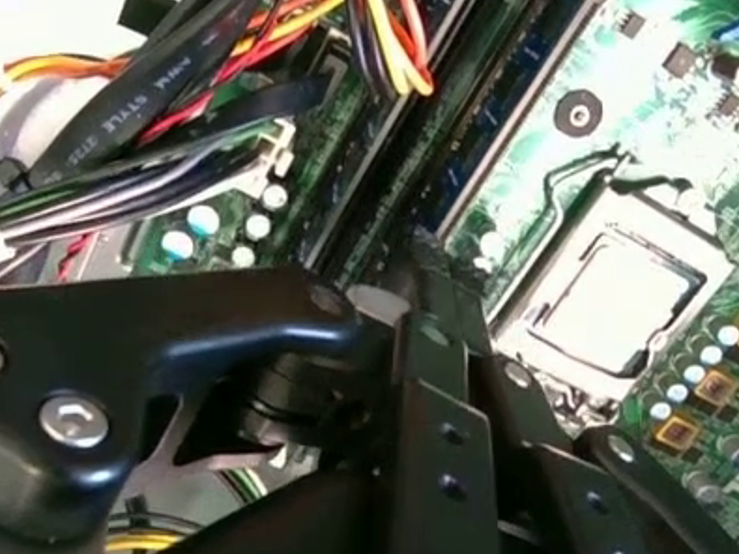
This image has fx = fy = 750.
Check whether the distance from the camera to the surface at <562, 154> exceeds 300 millimetres.
Answer:
No.
Judging from the image, how far is the surface at <562, 154> from the surface at <614, 515>?
Answer:
116 millimetres.
What is the direct line distance between the surface at <15, 375> and the surface at <595, 545>?
Answer:
64 millimetres.
Give me the range from the camera to the surface at <582, 468>.
Answer:
97 millimetres.
Nearer to camera: the surface at <455, 139>, or the surface at <595, 545>?
Answer:
The surface at <595, 545>.
Checking: how far is the surface at <713, 543> from my camera right now?
Answer:
103 millimetres.
